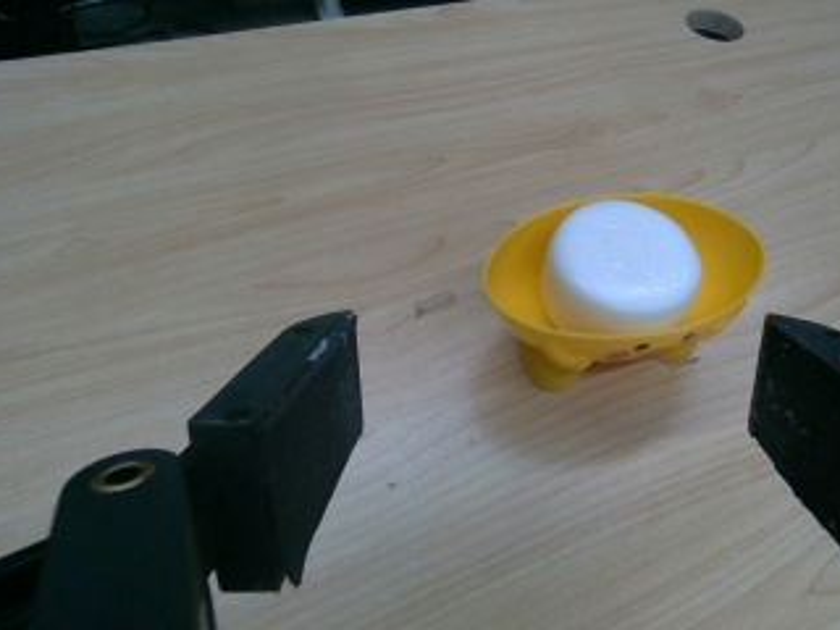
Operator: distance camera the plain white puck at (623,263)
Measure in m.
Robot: It's roughly 0.23m from the lens.
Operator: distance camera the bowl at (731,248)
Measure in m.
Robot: It's roughly 0.26m from the lens.
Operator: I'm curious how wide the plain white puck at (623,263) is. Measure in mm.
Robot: Roughly 63mm.
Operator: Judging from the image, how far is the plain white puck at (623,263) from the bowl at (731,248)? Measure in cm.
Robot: Straight line: 6cm.
